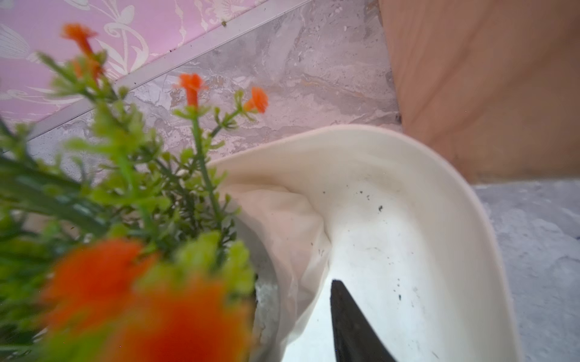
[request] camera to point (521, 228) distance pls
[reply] 0.121 m
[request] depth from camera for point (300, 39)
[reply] 0.177 m
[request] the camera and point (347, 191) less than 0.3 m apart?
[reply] Yes
